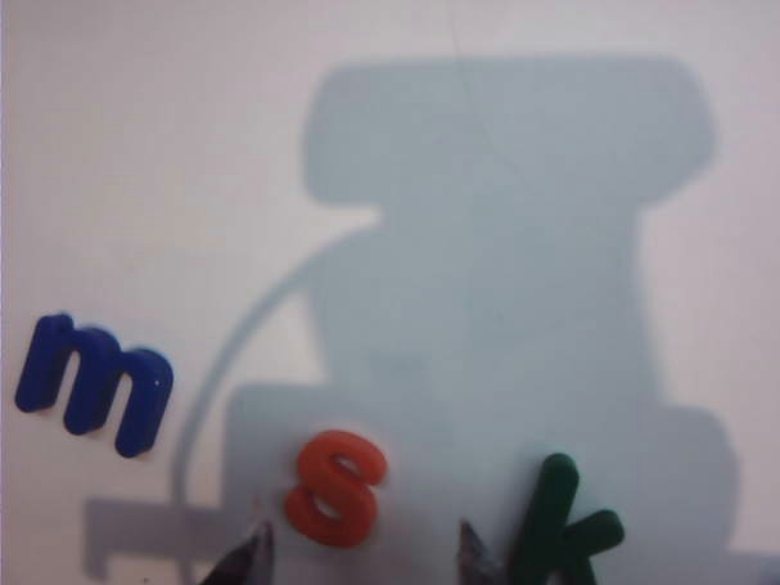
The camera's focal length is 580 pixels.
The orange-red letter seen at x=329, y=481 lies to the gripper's left.
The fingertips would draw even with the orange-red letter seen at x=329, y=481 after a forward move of 24 mm.
